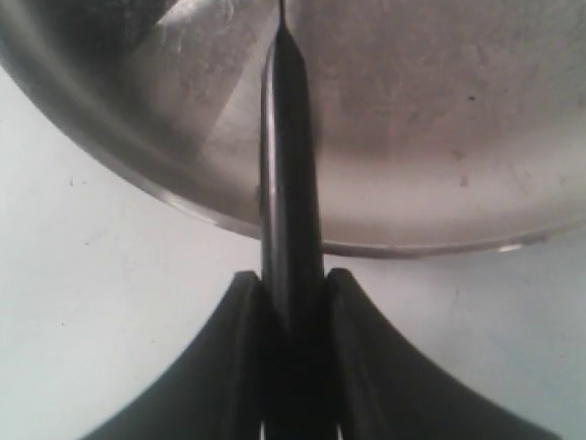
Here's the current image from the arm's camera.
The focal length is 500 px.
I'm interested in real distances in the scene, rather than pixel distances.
direct distance point <91, 133>–point <381, 203>: 88 mm.
direct distance point <518, 56>–point <471, 378>: 94 mm.
direct distance point <304, 134>–point <202, 309>: 75 mm.
camera-to-point <304, 134> distance: 116 mm.
point <518, 56> range from camera: 141 mm.
estimated depth of point <130, 118>: 148 mm.
camera range to point <91, 133>: 149 mm.
depth reading for point <381, 203>: 145 mm.
